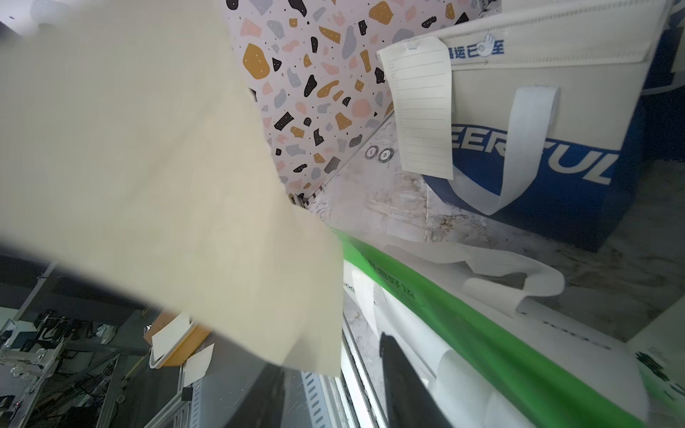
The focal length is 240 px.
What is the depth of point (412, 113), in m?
0.268
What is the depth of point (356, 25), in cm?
58.1
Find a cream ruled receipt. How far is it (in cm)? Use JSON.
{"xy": [415, 60], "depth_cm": 23.3}
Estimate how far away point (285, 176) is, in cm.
72.8
